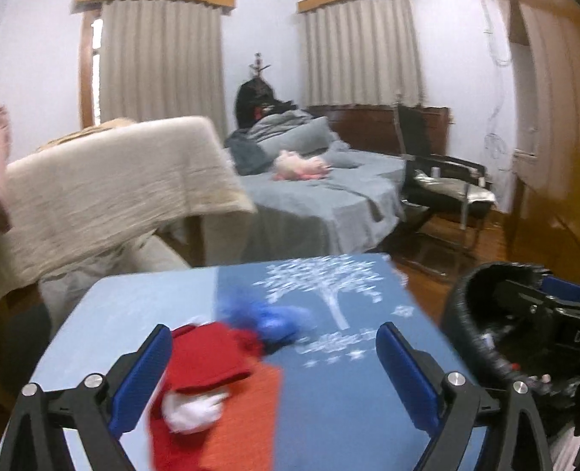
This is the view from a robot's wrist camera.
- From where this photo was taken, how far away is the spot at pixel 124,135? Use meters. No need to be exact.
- Approx. 0.49 m.
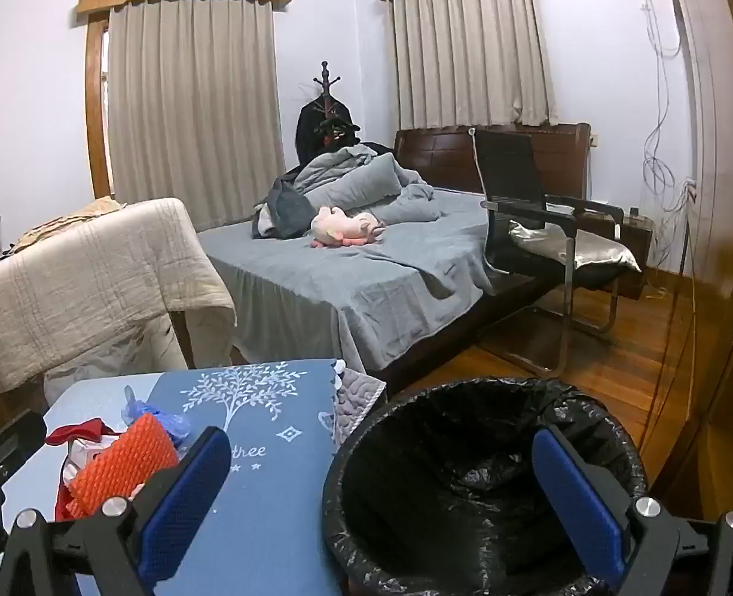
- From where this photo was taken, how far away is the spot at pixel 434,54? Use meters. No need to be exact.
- Approx. 2.56 m.
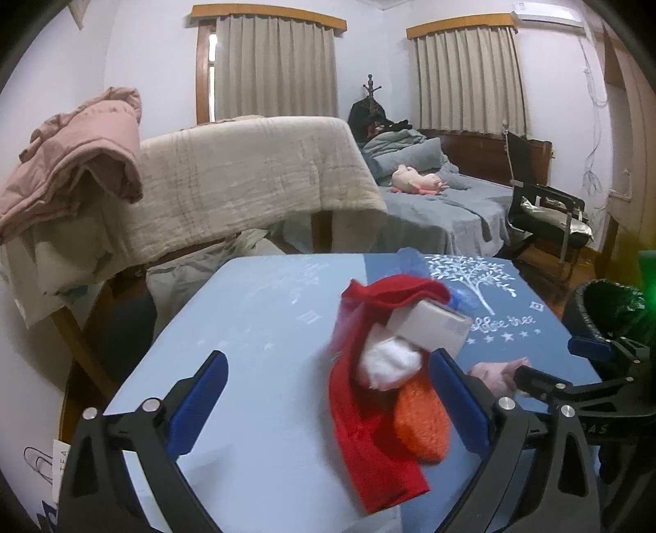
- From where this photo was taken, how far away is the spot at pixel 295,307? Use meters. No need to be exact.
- Approx. 0.33 m.
